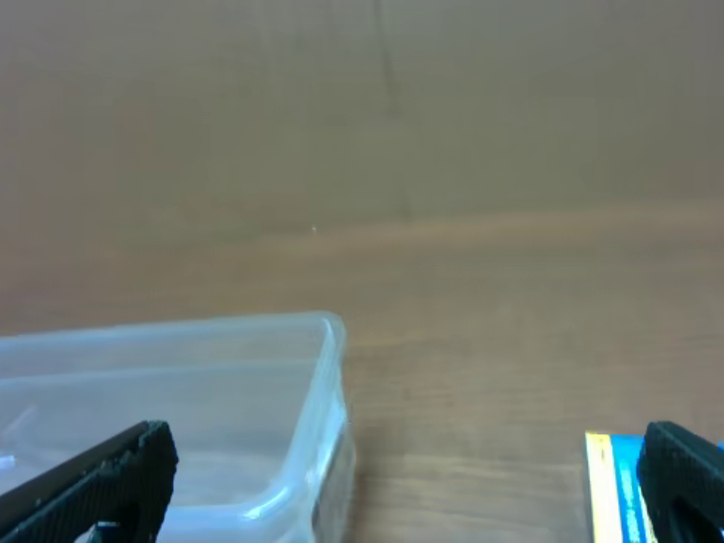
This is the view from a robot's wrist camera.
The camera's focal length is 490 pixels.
### Estimate how far from the lens the spot at pixel (521, 397) is.
About 334 mm

### Quick one: the spot at pixel (107, 352) or the spot at pixel (475, 125), which is farther out from the camera?
The spot at pixel (475, 125)

### Give me the range from the camera to the spot at pixel (684, 284).
About 404 mm

### Roughly how far is the spot at pixel (30, 312) from the spot at pixel (684, 284) in the actual scene?
About 702 mm

### Which has the larger depth value, the spot at pixel (715, 219) or the spot at pixel (30, 312)?
The spot at pixel (30, 312)

### What's the range from the camera to the spot at pixel (495, 141)?
About 567 mm

### distance the spot at pixel (475, 125) and the spot at pixel (715, 219)
About 277 mm

